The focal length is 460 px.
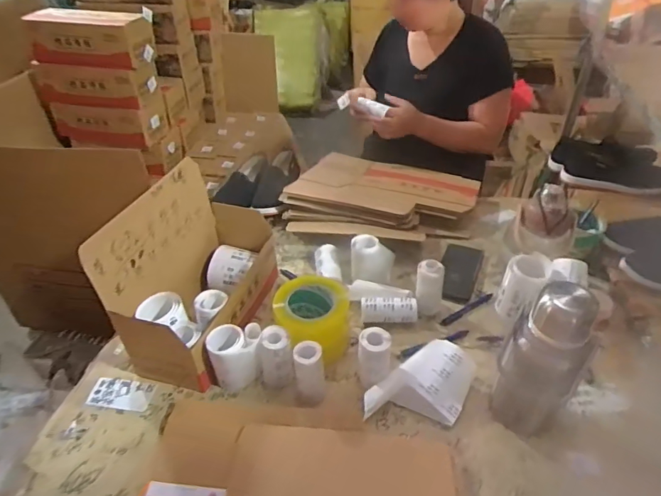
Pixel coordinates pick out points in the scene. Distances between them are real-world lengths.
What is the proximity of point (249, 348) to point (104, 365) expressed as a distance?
0.978 feet

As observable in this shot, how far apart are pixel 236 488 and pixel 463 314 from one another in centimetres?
49.2

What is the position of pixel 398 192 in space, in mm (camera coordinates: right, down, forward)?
(172, -140, 1173)

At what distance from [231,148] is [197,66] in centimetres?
32.1

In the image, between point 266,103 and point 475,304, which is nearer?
point 475,304

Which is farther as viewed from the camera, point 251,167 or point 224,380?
point 251,167

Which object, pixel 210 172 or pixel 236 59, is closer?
pixel 210 172

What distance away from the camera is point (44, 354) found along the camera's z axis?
1.299m

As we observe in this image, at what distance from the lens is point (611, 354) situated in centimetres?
81.5

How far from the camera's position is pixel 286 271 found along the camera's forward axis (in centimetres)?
100.0

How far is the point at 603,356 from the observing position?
2.655 ft

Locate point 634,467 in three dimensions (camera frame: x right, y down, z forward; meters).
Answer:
(0.410, 0.297, 0.623)

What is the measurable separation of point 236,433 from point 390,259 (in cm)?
44.3

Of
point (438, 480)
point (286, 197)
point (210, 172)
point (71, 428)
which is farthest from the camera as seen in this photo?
point (210, 172)

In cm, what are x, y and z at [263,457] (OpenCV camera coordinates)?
(-9.2, 28.6, 63.0)

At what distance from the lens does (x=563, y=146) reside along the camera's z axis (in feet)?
4.335

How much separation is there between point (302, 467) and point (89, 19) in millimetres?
1495

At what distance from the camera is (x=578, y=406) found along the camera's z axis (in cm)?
72.2

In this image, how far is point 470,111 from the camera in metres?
1.341

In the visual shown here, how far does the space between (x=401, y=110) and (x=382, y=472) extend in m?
0.926

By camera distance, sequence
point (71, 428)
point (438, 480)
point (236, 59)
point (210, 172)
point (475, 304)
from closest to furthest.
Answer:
point (438, 480) < point (71, 428) < point (475, 304) < point (210, 172) < point (236, 59)

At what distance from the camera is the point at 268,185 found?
116.8 cm

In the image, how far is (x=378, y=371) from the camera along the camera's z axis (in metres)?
0.703
